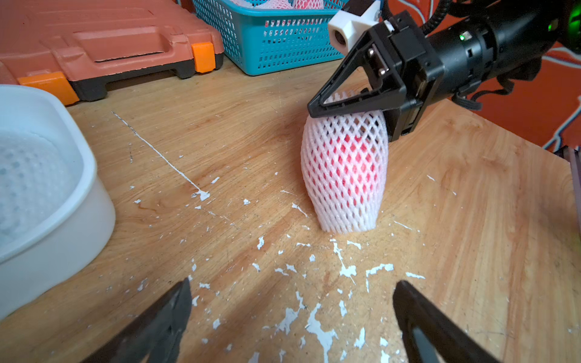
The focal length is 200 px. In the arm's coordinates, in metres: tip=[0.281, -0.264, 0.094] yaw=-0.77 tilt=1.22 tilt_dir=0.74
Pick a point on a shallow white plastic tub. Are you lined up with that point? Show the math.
Shallow white plastic tub: pixel (57, 212)
Where the gripper would land if lowered straight down: (277, 322)
Error right in the picture ≈ -0.130 m
Error up in the picture ≈ 0.035 m
Picture right, in the arm's axes = (cos(yaw), sin(yaw)) = (cos(-0.77), sin(-0.77)) = (0.718, -0.696)
Picture up, in the arm's axes = (-sin(yaw), cos(yaw)) = (0.696, 0.718)
Move = error right * picture right + error up * picture up = -0.130 * (0.718, -0.696) + 0.035 * (0.696, 0.718) = (-0.069, 0.116) m
New position = tip + move = (0.281, -0.264) + (-0.069, 0.116) = (0.212, -0.148) m
Distance to move = sqrt((-0.069)^2 + 0.116^2) = 0.135 m
Lined up (within 0.02 m)? 0.135 >= 0.02, so no
